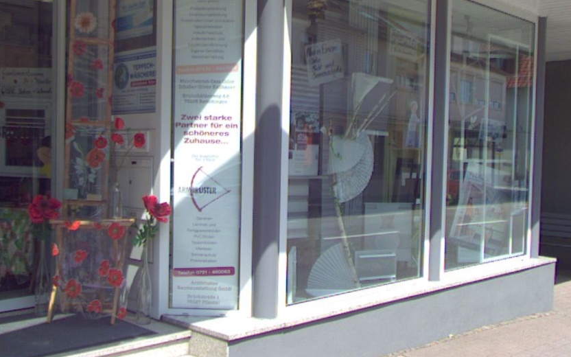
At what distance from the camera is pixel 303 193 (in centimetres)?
566

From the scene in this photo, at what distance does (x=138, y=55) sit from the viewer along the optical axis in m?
4.51

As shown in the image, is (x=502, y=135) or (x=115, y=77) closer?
(x=115, y=77)

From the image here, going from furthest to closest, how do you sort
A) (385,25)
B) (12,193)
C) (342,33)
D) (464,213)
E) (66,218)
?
(464,213)
(385,25)
(342,33)
(12,193)
(66,218)

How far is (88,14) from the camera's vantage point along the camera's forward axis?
176 inches

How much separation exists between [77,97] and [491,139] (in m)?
4.65

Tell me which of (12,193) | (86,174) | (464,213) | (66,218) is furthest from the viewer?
(464,213)

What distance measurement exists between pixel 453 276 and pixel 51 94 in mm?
3653

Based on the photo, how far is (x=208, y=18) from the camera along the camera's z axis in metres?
4.24

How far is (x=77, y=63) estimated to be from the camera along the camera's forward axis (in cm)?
458

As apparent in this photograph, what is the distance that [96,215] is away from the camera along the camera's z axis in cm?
446

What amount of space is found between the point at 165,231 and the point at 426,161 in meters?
2.48

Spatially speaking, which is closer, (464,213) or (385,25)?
(385,25)

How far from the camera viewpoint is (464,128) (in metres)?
7.15

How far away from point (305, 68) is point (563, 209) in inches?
260

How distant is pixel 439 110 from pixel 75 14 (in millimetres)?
4009

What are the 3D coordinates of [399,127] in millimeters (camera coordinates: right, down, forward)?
(1009, -443, 6345)

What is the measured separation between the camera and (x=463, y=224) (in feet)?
23.6

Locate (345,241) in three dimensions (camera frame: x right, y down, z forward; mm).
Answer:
(451, 470, 5417)

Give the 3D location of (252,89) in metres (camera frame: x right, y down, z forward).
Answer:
(-0.21, -0.54, 4.29)

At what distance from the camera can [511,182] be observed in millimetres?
7300

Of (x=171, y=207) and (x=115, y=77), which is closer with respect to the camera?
(x=171, y=207)

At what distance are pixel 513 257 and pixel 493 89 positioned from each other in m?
1.70
